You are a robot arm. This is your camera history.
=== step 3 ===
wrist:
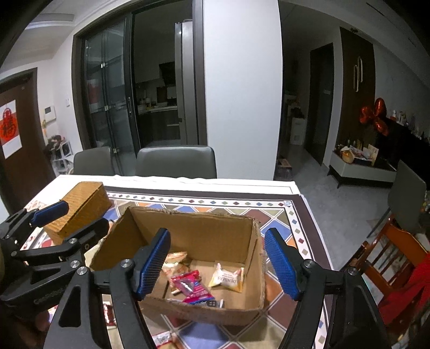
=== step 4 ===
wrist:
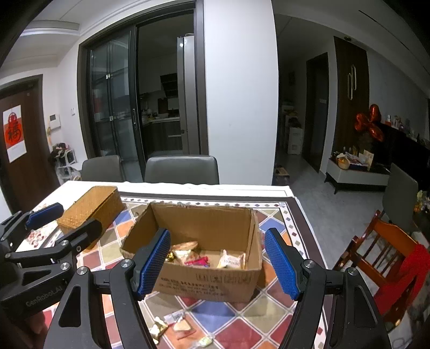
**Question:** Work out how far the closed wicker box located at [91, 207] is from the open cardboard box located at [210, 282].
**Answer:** About 45.7 cm

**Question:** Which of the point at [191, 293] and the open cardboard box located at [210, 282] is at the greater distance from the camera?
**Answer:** The point at [191, 293]

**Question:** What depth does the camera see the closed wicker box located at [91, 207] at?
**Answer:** About 42.8 cm

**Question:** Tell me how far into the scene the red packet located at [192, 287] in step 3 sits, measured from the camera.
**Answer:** About 25.2 cm

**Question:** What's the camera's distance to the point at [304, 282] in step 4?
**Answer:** About 6.4 cm

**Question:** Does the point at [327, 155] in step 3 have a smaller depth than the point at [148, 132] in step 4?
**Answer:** Yep

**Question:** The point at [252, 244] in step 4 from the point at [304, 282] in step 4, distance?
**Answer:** About 26.0 cm

